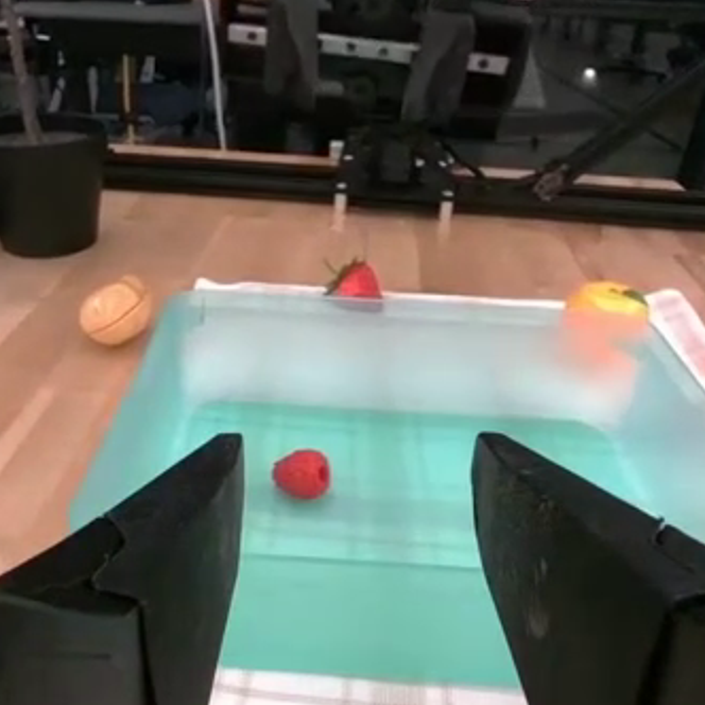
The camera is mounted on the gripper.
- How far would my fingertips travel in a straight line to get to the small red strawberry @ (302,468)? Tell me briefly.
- Right now, the small red strawberry @ (302,468) is 8.6in from the gripper tips.
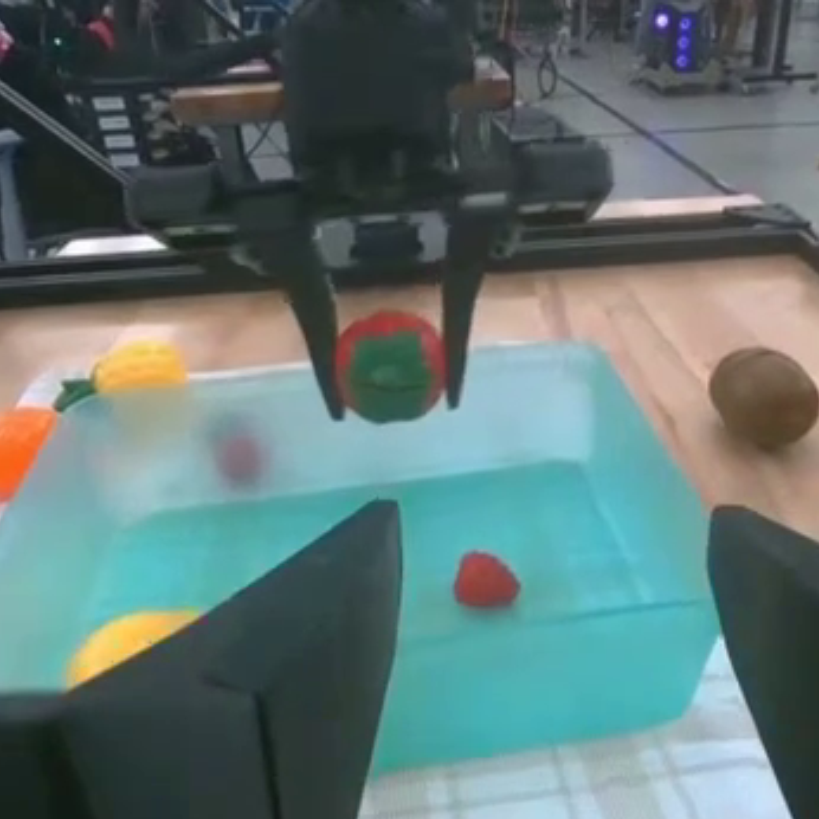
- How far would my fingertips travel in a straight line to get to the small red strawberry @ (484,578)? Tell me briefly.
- Right now, the small red strawberry @ (484,578) is 8.3in from the gripper tips.
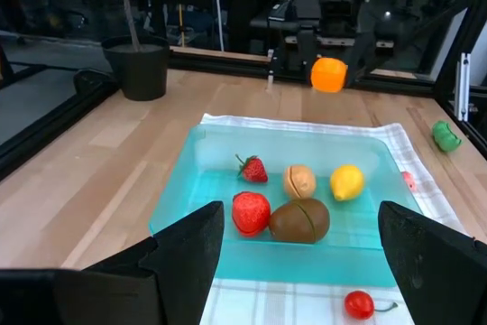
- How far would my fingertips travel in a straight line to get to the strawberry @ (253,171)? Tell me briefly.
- Right now, the strawberry @ (253,171) is 11.0in from the gripper tips.
